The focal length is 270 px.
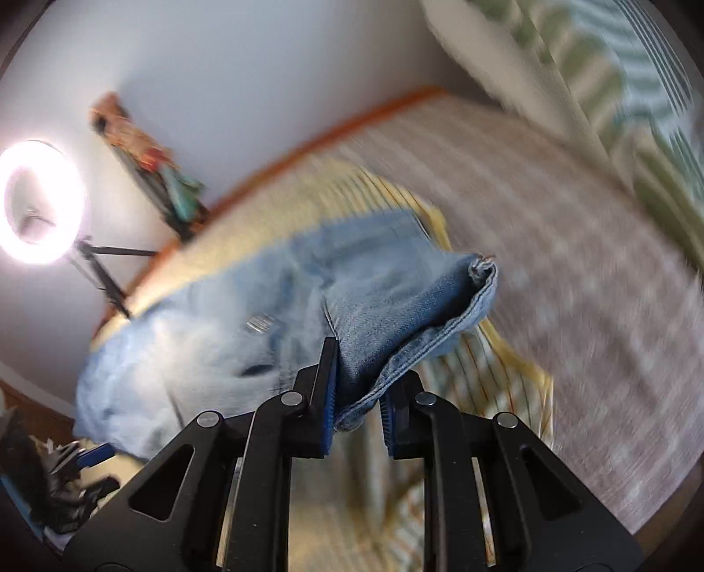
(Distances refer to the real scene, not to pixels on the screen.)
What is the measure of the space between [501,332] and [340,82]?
47.4 cm

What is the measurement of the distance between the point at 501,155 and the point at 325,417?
0.318 m

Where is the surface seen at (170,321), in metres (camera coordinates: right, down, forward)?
(-0.260, 0.053, 0.314)

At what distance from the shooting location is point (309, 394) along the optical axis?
0.084 metres

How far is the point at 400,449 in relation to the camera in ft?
0.216

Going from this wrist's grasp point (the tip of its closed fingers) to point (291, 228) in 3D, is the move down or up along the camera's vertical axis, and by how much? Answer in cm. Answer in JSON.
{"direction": "up", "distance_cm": 10.3}

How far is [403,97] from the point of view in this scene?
43.7 cm

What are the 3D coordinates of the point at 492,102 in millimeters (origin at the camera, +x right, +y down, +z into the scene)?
(227, -298, 325)

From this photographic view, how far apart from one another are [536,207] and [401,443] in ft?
0.791

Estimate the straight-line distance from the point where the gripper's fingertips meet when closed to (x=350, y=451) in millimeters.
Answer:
78

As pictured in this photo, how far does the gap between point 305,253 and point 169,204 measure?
31.4 cm

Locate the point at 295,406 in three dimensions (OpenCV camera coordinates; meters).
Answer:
(-0.017, 0.037, 0.073)

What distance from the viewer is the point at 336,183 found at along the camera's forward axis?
32.3cm

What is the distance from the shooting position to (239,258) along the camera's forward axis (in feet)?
1.073

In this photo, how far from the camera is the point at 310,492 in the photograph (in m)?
0.146

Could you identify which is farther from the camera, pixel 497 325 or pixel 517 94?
pixel 517 94

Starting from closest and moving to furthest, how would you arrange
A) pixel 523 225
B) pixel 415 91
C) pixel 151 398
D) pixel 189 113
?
pixel 523 225
pixel 151 398
pixel 189 113
pixel 415 91

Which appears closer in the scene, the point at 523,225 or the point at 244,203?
the point at 523,225

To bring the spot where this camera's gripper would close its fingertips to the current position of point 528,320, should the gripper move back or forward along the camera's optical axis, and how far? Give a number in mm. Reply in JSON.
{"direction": "forward", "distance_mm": 34}

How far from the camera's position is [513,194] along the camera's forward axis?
0.222 metres

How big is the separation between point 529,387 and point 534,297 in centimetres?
7.0

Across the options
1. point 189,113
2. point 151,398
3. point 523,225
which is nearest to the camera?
point 523,225

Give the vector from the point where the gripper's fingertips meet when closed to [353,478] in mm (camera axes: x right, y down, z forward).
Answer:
(-1, 91, 14)

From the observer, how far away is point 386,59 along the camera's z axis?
369 millimetres

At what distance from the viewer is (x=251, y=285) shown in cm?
26.7

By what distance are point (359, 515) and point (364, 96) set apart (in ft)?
1.924

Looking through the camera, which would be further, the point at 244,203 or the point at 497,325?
the point at 244,203
